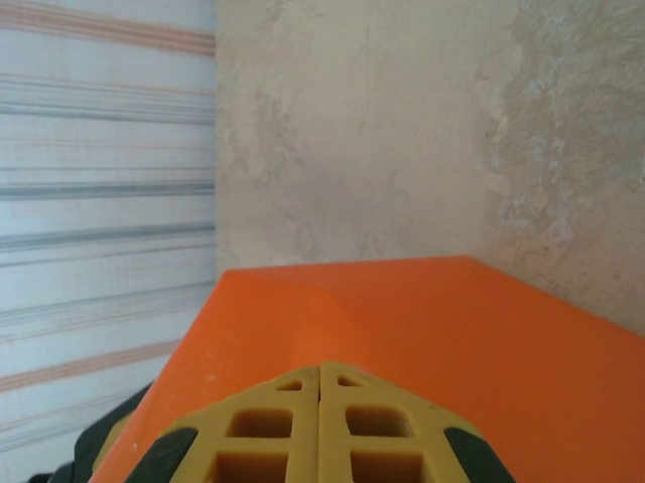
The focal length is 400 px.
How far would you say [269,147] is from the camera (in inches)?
18.18

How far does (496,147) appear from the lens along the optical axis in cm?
21.9

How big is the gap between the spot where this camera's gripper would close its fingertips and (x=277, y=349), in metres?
0.034

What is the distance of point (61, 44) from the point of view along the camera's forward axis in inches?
20.51

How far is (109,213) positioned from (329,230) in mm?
414

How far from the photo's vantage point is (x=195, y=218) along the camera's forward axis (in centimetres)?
68.3

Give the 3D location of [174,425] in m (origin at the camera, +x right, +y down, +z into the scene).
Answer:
(-0.024, 0.031, 0.065)

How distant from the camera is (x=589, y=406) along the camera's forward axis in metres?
0.118

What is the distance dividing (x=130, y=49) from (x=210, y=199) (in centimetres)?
25.1

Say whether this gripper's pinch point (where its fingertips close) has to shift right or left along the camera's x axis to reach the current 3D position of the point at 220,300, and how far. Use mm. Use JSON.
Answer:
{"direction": "left", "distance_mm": 39}

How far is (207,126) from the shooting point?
2.125 feet

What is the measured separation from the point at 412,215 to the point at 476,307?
0.375 feet

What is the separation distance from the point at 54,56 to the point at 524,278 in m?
0.614

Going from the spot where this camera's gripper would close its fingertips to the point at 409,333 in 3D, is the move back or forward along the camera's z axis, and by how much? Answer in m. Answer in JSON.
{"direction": "forward", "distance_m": 0.049}

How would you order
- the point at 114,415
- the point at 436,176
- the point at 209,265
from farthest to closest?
the point at 209,265 > the point at 436,176 > the point at 114,415

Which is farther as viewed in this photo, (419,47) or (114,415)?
(419,47)

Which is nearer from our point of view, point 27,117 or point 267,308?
point 267,308

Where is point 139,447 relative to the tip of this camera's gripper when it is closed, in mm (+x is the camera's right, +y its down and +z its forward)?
(-48, 21, 10)

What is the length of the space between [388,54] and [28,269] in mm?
586

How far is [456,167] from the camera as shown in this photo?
243mm

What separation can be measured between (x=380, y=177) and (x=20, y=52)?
507 mm

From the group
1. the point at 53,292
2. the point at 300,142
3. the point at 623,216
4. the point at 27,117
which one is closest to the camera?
the point at 623,216

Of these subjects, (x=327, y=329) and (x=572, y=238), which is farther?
(x=572, y=238)

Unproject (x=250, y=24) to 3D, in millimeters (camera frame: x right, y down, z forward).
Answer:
(-84, -258, 474)

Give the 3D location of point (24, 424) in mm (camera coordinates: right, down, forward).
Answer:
(-480, 301, 640)

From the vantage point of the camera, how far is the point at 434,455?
57mm

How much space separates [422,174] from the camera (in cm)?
26.7
